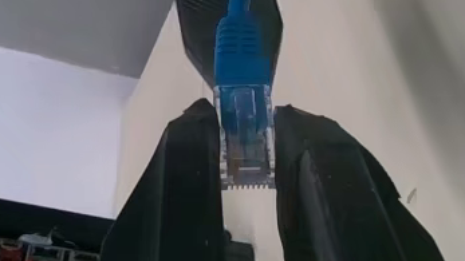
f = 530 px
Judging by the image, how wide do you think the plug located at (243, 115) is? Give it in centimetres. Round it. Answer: Roughly 1 centimetre
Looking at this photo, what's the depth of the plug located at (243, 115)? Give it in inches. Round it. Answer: Roughly 4 inches
